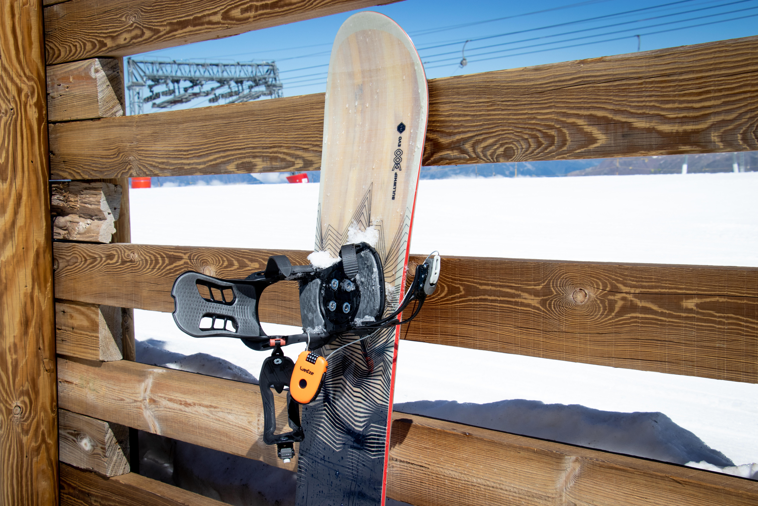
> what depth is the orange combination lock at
about 86.4 centimetres
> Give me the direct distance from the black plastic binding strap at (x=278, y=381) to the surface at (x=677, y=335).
about 68.8 centimetres
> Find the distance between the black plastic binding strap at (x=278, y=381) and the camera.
about 93.2 centimetres
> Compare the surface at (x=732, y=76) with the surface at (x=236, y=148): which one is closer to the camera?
the surface at (x=732, y=76)
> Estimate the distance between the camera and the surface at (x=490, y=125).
about 104.1 centimetres
